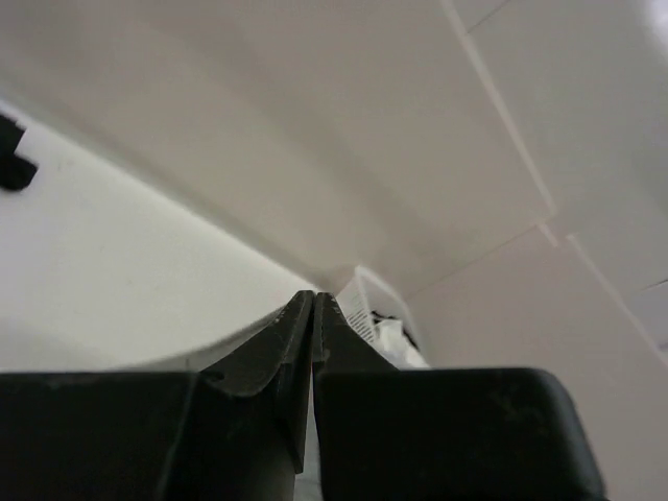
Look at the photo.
### How far is the surface at x=370, y=388 from where the picture was taken?
approximately 3.3 cm

### the depth at the surface at x=519, y=321?
approximately 91.9 cm

### Please compare the surface at x=262, y=374 and the surface at x=120, y=170 and say which is nearer to the camera.
the surface at x=262, y=374

